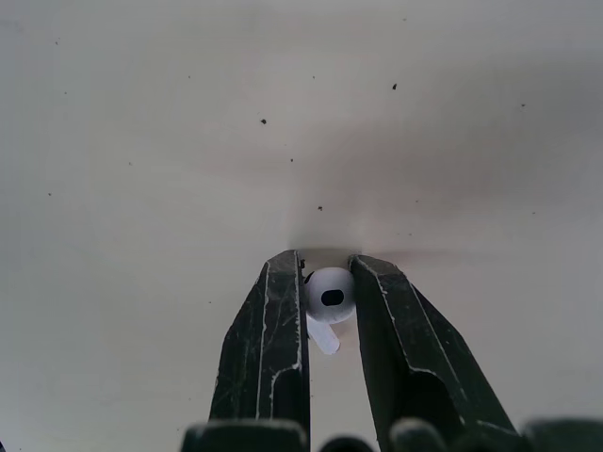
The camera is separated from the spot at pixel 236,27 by 3.3 inches.
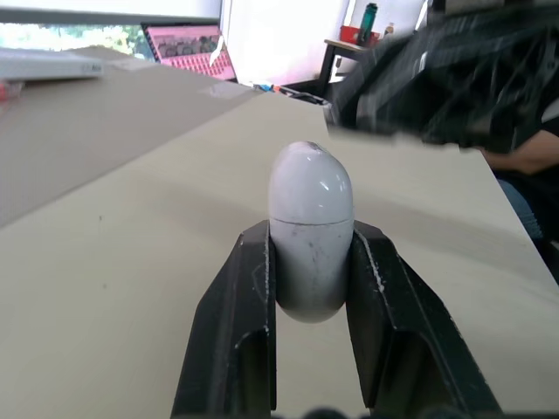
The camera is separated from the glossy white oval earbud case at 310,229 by 3.0 inches.
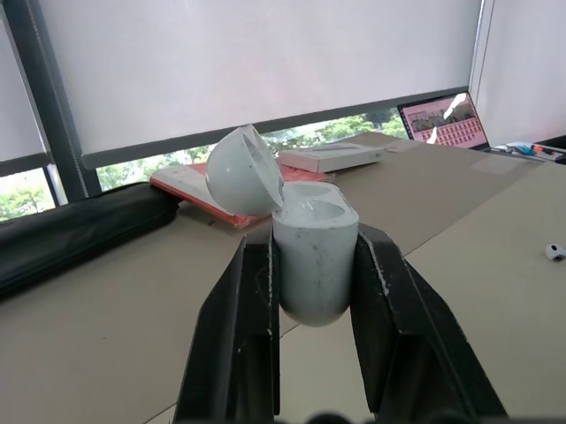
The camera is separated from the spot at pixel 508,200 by 17.7 inches.
